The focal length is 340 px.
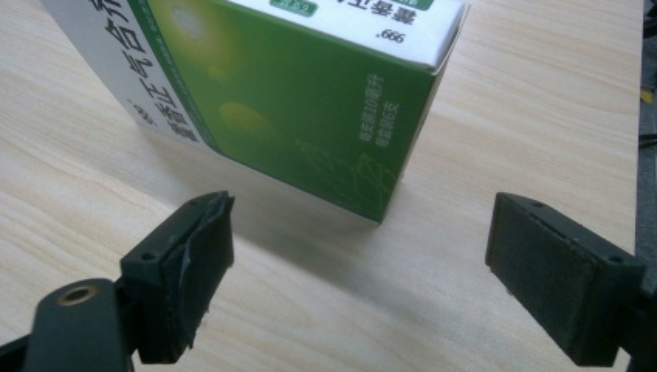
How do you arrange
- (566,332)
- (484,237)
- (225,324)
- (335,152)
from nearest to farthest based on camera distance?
(566,332) → (335,152) → (225,324) → (484,237)

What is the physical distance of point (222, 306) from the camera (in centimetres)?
14.0

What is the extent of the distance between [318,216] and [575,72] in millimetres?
189

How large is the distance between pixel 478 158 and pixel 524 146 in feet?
0.095

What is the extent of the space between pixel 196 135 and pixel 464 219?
0.134 meters

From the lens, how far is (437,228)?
158 mm

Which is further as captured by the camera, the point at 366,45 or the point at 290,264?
the point at 290,264

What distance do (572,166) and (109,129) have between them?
0.817 feet

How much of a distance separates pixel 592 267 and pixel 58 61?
10.81 inches

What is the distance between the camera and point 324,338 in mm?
135

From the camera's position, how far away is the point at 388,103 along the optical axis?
3.20 inches

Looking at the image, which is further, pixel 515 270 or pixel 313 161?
pixel 313 161

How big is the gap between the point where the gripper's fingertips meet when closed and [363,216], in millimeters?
48

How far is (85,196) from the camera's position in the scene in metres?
0.162

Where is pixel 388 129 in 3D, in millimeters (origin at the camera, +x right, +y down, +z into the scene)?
(16, -15, 90)

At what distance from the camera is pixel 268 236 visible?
6.10 inches

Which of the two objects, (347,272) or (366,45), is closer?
(366,45)

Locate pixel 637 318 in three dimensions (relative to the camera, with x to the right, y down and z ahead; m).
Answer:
(0.057, 0.024, 0.062)

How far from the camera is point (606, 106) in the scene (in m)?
0.198

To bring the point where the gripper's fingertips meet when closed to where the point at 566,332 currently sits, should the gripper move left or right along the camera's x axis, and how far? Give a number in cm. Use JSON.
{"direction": "right", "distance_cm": 4.1}

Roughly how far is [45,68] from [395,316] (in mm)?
243

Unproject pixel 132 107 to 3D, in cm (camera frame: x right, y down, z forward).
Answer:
(-9.6, -3.8, 16.5)

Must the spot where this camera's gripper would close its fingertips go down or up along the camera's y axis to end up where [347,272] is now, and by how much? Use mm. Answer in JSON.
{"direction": "down", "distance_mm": 31}

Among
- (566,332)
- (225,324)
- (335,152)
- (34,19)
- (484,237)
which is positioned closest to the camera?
(566,332)

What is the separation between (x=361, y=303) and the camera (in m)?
0.142

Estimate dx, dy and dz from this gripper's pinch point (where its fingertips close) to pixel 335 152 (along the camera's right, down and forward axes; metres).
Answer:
(-0.006, -0.018, 0.003)

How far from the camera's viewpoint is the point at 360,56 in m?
0.073
